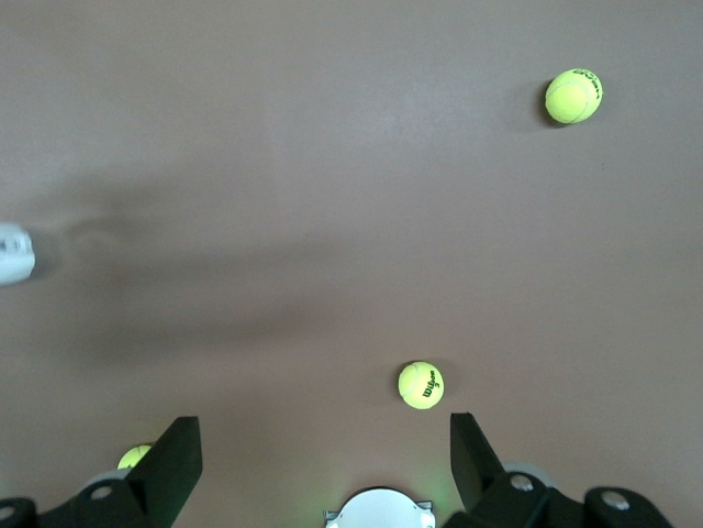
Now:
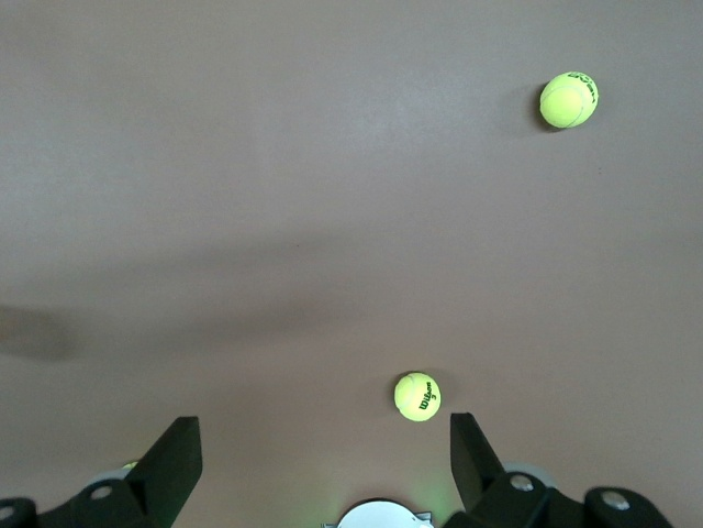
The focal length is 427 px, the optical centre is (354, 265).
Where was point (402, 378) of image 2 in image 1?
[406, 367]
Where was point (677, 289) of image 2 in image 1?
[676, 284]
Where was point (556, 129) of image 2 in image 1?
[560, 124]
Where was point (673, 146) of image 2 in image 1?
[675, 143]
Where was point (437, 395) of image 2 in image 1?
[441, 383]
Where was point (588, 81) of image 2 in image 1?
[592, 78]
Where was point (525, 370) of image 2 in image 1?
[527, 361]
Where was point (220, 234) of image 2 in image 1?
[230, 222]
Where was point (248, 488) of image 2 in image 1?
[252, 474]
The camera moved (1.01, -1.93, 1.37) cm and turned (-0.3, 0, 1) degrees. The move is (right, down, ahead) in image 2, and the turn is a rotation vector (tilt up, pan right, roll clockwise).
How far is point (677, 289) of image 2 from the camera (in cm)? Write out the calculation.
In image 1: (676, 284)
Lens distortion: small
With the camera's turn undone = (676, 284) rotated by (0.3, 0, -1) degrees = (676, 276)
Parallax in y = 276 − 289 = -13 px
Pixels from centre = 276 − 265 = 11 px
Depth = (focal length × move down − pixels from centre × move ahead) / parallax = (427 × (-1.93) − 11 × 1.37) / (-13) = (-824.11 − 15.07) / (-13) = -839.18 / (-13) = 64.6 cm
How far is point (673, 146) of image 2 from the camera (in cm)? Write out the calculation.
In image 1: (675, 143)
Lens distortion: small
With the camera's turn undone = (675, 143) rotated by (0.3, 0, -1) degrees = (673, 135)
Parallax in y = 135 − 146 = -11 px
Pixels from centre = 135 − 265 = -130 px
Depth = (focal length × move down − pixels from centre × move ahead) / parallax = (427 × (-1.93) − (-130) × 1.37) / (-11) = (-824.11 − (-178.1)) / (-11) = -646.01 / (-11) = 58.7 cm
